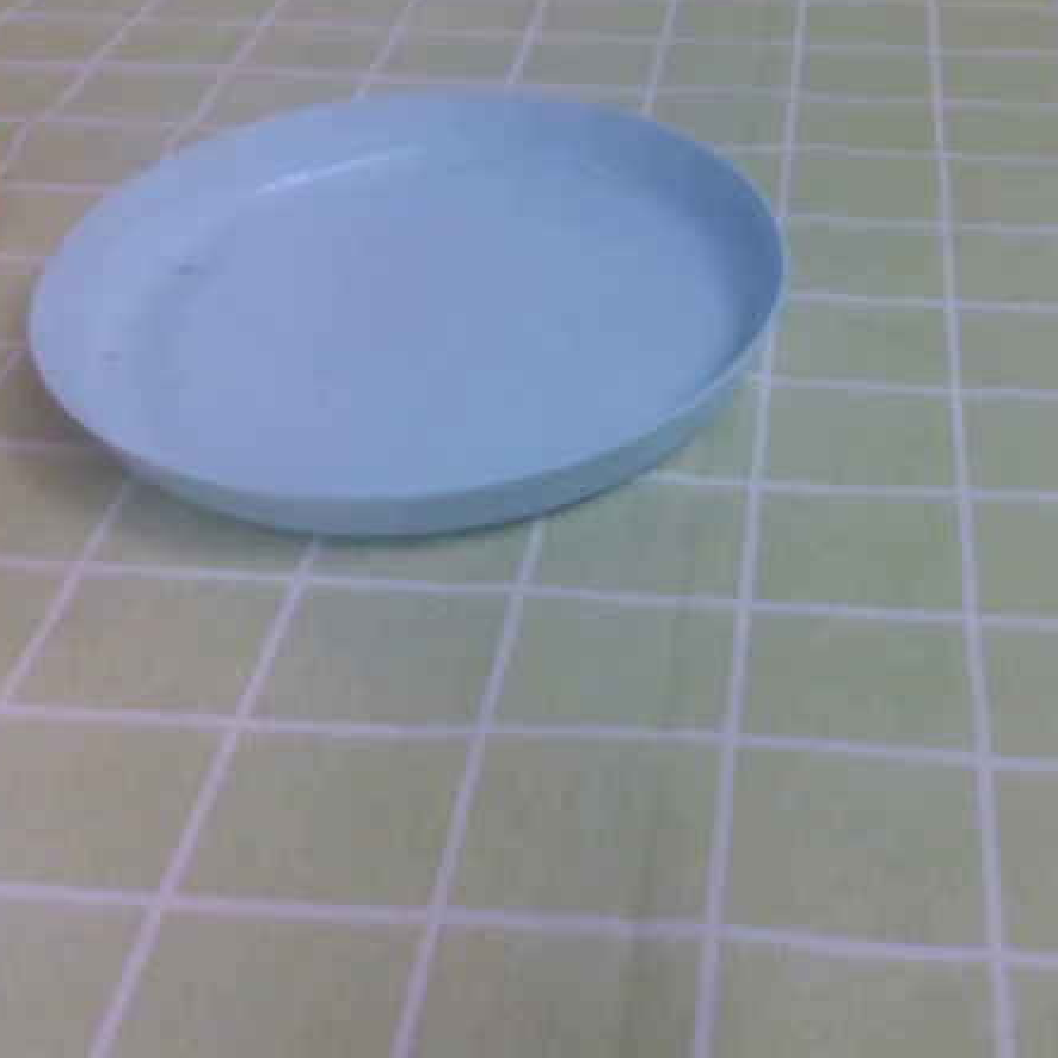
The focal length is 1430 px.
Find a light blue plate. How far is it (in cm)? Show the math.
Position in the image: (380, 316)
Opposite edges: (32, 314), (774, 314)
Size in the image = 774 - 32 = 742 px
True size ≈ 17.9 cm
Distance = focal length * true size / size in the image = 1430 * 17.9 / 742 = 34.5 cm
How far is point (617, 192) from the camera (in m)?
0.412
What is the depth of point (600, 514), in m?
0.325
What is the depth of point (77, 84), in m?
0.467
